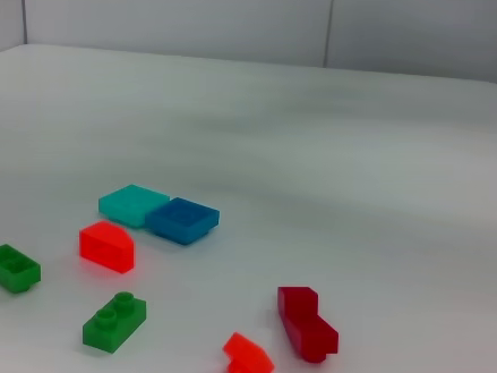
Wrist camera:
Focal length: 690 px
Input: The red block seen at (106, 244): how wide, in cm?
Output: 2.2 cm.
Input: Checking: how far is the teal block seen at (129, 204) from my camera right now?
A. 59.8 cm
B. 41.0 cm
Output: B. 41.0 cm
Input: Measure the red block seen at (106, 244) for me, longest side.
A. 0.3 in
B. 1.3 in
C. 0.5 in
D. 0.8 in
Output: B. 1.3 in
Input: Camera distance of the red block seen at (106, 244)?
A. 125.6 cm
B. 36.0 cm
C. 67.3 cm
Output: B. 36.0 cm
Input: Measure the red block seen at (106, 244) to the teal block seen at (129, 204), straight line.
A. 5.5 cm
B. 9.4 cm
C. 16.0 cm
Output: A. 5.5 cm
